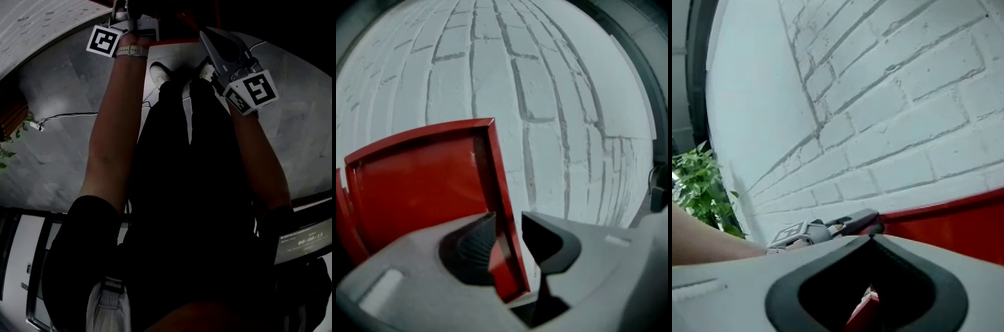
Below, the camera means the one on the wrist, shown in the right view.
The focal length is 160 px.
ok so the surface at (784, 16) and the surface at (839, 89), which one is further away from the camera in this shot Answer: The surface at (784, 16)
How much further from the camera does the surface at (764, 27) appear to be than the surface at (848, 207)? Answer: Roughly 119 millimetres
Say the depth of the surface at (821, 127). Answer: Roughly 383 millimetres
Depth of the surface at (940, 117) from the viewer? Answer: Roughly 191 millimetres
